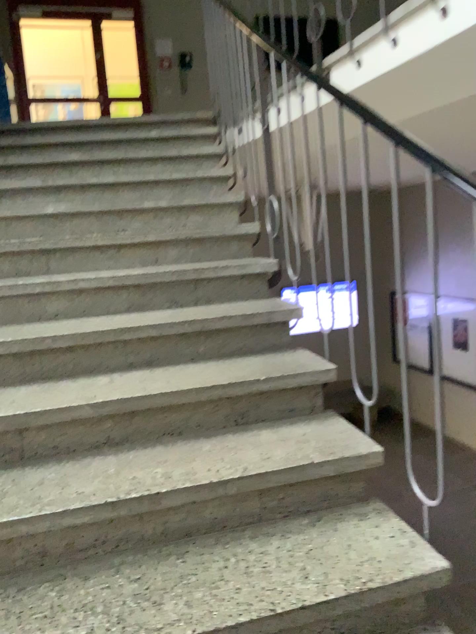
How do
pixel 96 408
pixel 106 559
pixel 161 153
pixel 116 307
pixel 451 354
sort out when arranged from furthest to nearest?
pixel 161 153, pixel 116 307, pixel 96 408, pixel 106 559, pixel 451 354

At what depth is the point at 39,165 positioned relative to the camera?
3.09 metres

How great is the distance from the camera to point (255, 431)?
1.62 m

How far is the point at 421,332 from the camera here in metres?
1.23

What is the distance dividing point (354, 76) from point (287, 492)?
210 centimetres

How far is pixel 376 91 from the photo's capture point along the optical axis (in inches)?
103

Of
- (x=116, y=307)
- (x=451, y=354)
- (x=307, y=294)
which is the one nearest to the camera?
(x=451, y=354)

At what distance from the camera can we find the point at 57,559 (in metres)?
1.28

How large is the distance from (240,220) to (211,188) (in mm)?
425

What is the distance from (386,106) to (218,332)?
5.32 feet

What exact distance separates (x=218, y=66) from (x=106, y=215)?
1451 mm

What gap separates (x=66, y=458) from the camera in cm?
152

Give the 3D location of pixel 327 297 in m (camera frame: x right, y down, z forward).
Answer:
(0.30, -0.04, 1.74)

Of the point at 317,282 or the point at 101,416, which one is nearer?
the point at 101,416

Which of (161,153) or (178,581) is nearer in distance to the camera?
(178,581)

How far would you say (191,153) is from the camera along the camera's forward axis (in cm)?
330

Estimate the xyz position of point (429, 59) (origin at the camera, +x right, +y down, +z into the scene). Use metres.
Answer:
(0.80, -1.05, 2.20)

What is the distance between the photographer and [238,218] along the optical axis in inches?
104

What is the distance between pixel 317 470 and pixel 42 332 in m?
1.04

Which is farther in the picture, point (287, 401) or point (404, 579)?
point (287, 401)

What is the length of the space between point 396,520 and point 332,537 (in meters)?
0.19

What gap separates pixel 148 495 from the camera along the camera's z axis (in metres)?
1.31

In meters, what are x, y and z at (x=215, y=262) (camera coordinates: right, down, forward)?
(-0.09, -0.20, 2.20)
